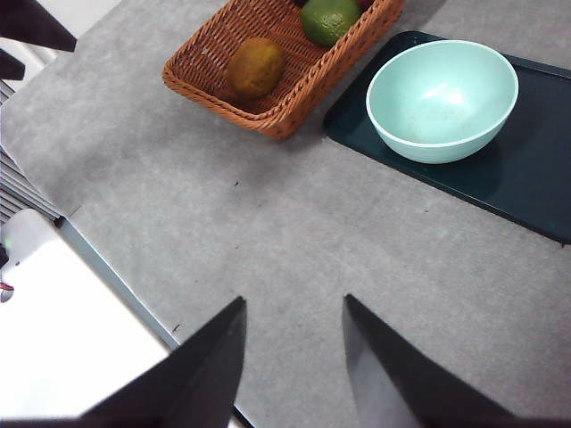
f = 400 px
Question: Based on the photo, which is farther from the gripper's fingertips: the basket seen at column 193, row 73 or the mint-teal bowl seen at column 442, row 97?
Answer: basket

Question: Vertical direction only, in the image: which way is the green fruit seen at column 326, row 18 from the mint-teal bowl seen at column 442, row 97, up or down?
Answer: up

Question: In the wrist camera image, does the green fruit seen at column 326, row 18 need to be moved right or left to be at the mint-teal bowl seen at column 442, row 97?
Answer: right

